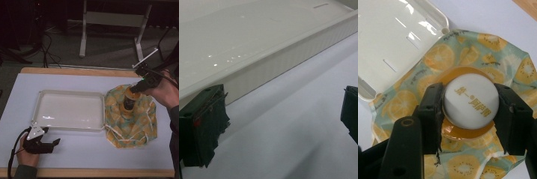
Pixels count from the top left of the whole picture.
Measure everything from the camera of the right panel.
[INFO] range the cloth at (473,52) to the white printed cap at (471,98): 207 mm
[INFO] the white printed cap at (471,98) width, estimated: 31 mm
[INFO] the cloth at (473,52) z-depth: 284 mm
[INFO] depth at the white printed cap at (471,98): 91 mm
